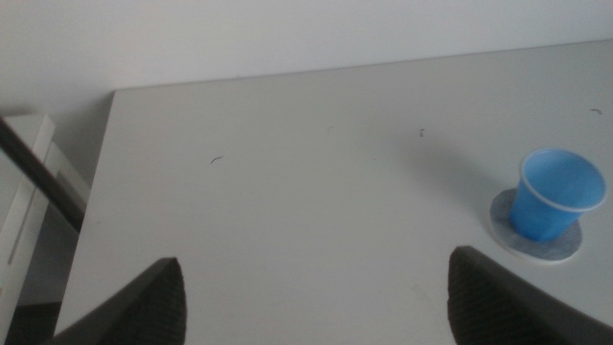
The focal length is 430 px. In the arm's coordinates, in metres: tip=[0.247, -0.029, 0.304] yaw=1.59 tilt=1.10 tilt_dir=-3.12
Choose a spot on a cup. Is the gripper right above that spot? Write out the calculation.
Cup: at (556, 193)
Spot straight below the gripper: below the picture
Error right in the picture: about 0.222 m
Error up in the picture: about 0.188 m
Picture right, in the arm's axes = (cos(yaw), sin(yaw)) = (cos(1.59), sin(1.59)) = (-0.019, 1.000)
Picture up, in the arm's axes = (-sin(yaw), cos(yaw)) = (-1.000, -0.019)
Move = error right * picture right + error up * picture up = 0.222 * (-0.019, 1.000) + 0.188 * (-1.000, -0.019) = (-0.192, 0.218) m
Goal = tip + move = (0.247, -0.029) + (-0.192, 0.218) = (0.055, 0.189) m
Distance to move = sqrt((-0.192)^2 + 0.218^2) = 0.290 m
Lined up (within 0.02 m)? 0.290 >= 0.02, so no
